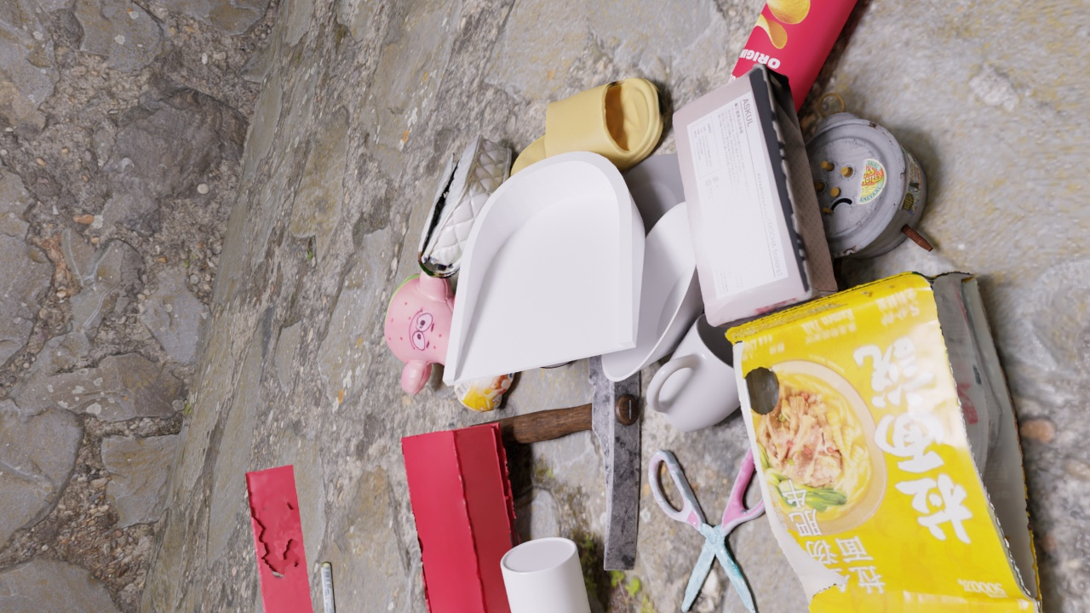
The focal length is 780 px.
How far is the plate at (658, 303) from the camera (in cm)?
70.6
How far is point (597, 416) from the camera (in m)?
0.839
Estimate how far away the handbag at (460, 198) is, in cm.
102.6
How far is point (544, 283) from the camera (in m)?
0.751
